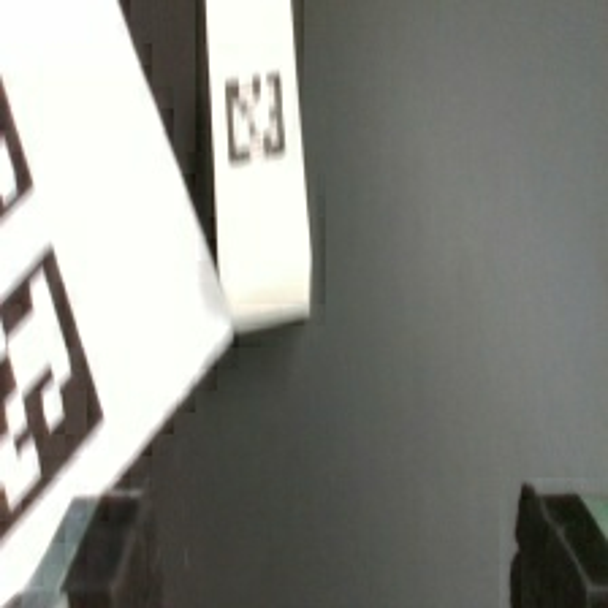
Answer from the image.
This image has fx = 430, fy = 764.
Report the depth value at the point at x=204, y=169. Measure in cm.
Around 17.9 cm
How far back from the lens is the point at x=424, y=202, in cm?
Around 17.8 cm
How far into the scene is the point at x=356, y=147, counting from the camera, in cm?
Around 18.2 cm
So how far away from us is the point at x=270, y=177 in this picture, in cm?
Around 14.5 cm
